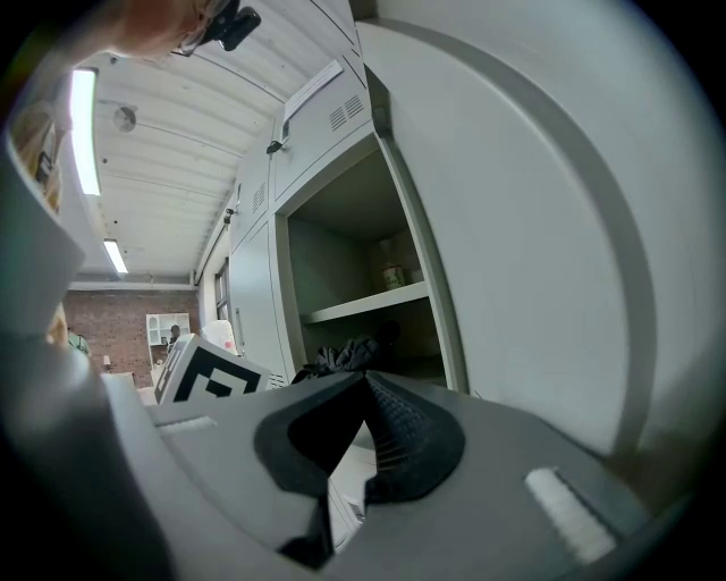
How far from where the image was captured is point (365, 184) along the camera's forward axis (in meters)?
0.307

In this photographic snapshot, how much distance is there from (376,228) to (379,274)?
0.508 feet

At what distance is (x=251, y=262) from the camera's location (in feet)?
1.195

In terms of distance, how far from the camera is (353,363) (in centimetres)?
23.9

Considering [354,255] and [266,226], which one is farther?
[354,255]

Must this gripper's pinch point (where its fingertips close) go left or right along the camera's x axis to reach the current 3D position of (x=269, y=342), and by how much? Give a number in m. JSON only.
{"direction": "left", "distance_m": 0.187}

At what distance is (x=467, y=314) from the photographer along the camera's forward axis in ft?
0.377

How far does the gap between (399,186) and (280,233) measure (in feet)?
0.820

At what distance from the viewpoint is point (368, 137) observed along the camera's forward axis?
0.635 ft

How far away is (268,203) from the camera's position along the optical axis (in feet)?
1.083

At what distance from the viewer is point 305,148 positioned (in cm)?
26.6

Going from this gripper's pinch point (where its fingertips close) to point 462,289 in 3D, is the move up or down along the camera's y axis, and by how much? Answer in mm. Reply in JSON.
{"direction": "up", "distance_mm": 52}

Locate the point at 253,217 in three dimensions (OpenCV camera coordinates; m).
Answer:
(-0.285, -0.181, 0.372)

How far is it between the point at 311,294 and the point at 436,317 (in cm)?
28.5

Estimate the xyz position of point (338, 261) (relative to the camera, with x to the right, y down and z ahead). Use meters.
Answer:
(-0.076, -0.076, 0.475)

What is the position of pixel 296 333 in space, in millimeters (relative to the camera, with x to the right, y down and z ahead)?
(-122, 79, 286)

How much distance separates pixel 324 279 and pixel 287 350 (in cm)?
19.3

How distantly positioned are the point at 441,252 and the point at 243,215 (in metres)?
0.544

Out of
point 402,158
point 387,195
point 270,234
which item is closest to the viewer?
point 402,158

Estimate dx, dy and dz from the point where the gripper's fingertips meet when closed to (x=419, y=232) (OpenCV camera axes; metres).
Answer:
(0.058, -0.107, 0.049)

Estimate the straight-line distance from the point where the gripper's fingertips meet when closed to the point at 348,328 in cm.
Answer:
33.7

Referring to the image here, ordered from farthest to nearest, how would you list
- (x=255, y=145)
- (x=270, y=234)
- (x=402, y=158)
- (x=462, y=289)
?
(x=255, y=145) → (x=270, y=234) → (x=402, y=158) → (x=462, y=289)

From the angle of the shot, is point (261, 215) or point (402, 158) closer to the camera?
point (402, 158)

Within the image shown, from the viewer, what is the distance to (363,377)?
0.318 feet

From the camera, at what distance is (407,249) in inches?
21.88

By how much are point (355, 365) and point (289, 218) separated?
0.332 m

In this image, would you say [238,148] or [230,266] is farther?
[238,148]
